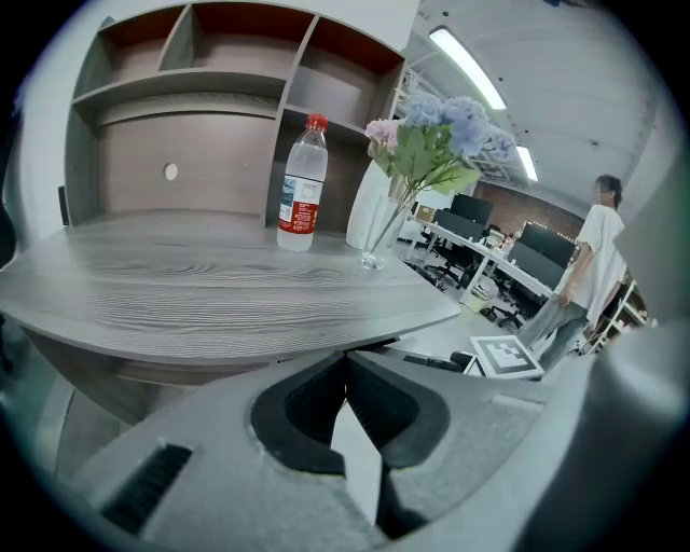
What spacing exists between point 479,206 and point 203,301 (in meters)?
2.655

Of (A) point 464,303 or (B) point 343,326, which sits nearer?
(B) point 343,326

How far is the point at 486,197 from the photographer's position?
3.568m

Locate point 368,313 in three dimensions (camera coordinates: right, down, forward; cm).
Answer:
(2.6, 5.0, 18.9)

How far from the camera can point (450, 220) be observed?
6.722ft

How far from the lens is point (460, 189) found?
0.182 meters

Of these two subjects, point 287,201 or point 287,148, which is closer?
point 287,201

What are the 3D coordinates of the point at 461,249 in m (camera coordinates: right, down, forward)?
(1.875, -0.356, 2.297)

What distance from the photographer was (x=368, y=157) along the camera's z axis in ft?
1.400

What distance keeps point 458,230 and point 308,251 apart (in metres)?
2.361

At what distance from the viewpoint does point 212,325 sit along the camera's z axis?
0.115 meters

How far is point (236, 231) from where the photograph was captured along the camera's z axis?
0.966ft

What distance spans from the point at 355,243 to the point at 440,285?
6.841 feet

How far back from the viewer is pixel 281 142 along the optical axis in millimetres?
352

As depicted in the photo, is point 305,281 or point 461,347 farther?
point 461,347

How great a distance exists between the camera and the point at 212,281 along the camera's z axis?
0.157 m

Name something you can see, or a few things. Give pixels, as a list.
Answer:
- person [597,259]

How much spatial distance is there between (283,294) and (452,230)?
2.505 meters
